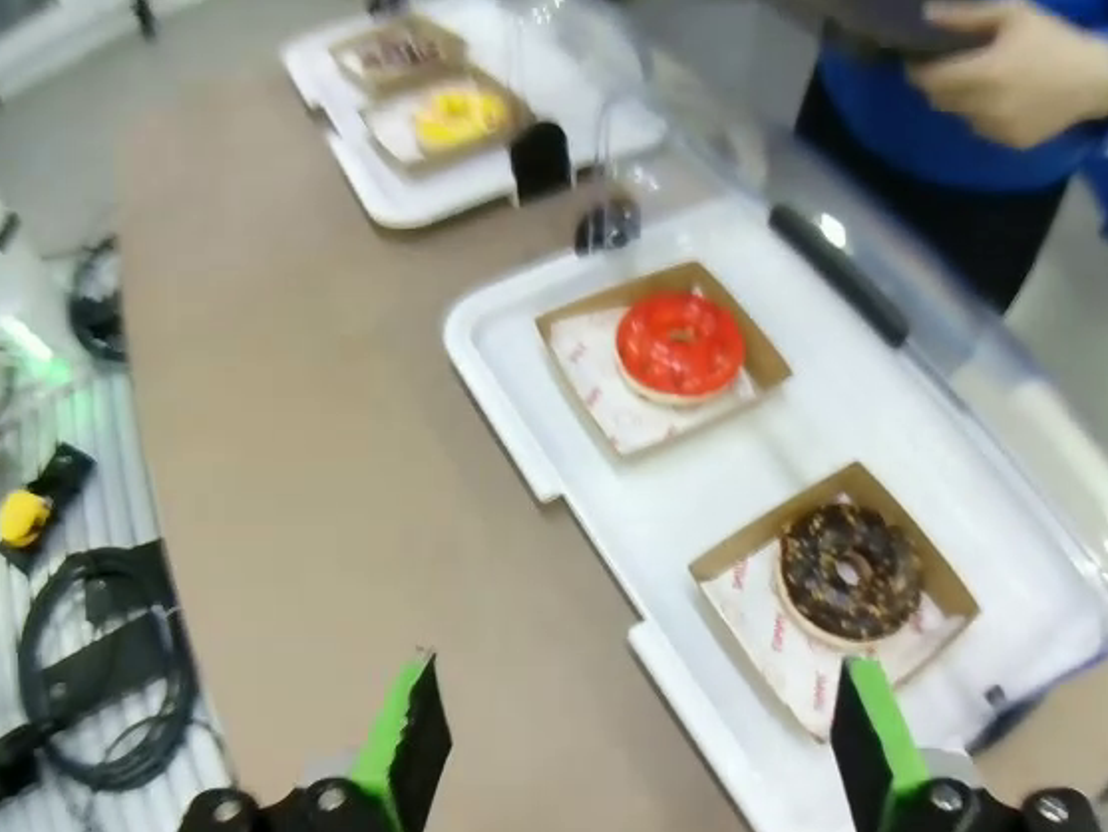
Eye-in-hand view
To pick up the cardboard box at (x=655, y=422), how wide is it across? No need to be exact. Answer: ~14 cm
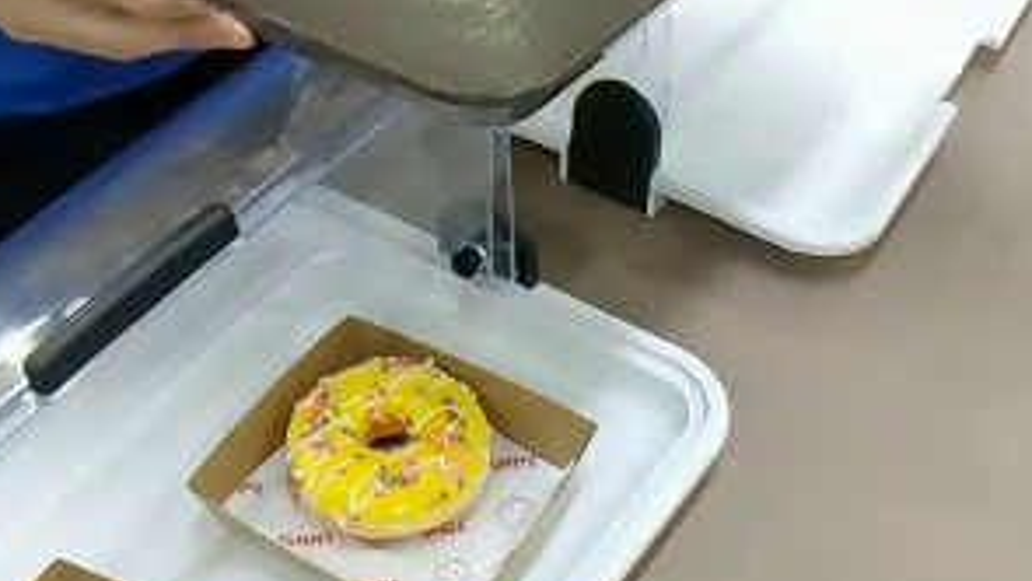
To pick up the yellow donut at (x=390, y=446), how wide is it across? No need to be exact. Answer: ~9 cm
